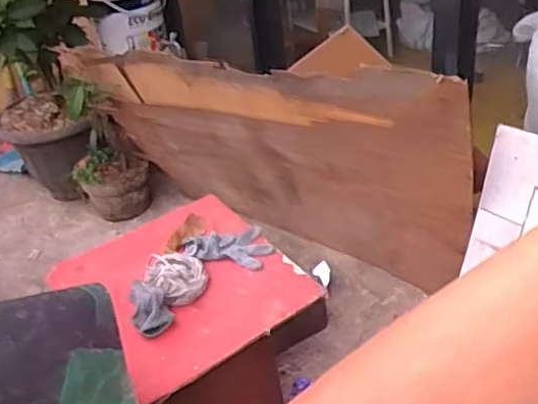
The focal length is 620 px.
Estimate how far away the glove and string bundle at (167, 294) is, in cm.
117.1
